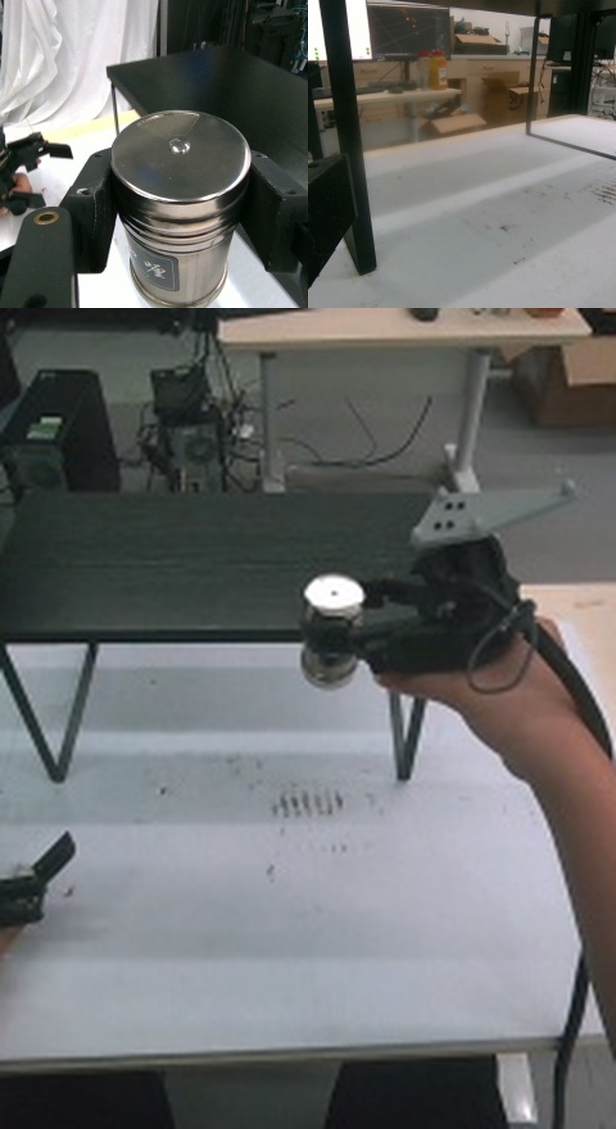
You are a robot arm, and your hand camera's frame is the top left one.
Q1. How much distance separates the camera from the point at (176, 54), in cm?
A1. 41.0 cm

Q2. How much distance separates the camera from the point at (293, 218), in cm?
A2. 7.1 cm

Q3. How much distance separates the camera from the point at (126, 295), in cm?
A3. 35.0 cm

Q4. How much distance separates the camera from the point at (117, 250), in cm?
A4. 39.8 cm

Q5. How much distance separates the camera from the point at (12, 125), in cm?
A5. 175.0 cm

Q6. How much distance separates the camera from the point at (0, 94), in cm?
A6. 166.6 cm

